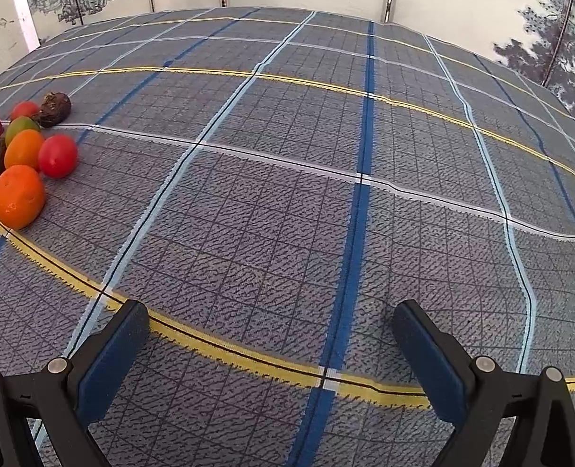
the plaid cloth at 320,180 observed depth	6 in.
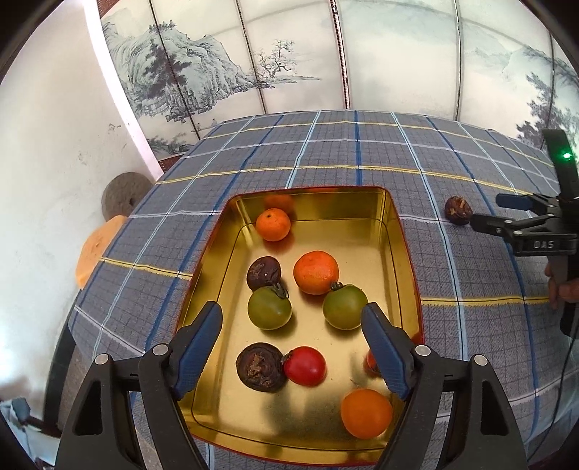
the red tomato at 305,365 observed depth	5 in.
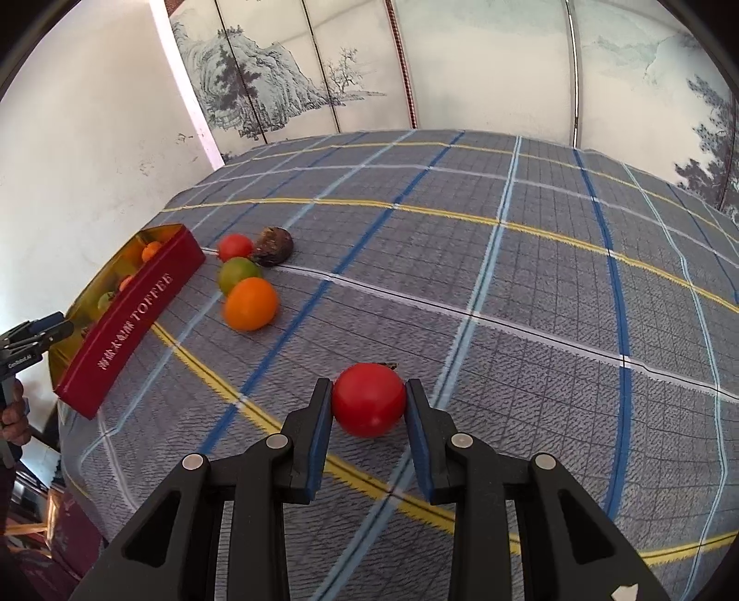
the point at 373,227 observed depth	10 in.
